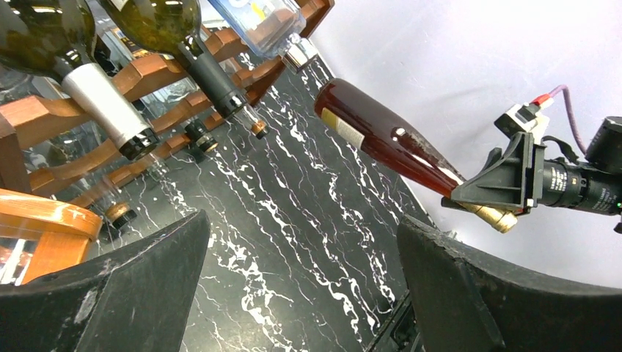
When the wine rack at pixel [37, 117] is moved to the wine bottle at pixel [158, 23], is the motion up or down in the image? up
in the frame, does the wine bottle at pixel [158, 23] sit left or right of the wine rack at pixel [37, 117]? right
In the direction the gripper is pointing, would moving 400 mm take the fingertips beyond the wine bottle at pixel [158, 23]? Yes or no? yes
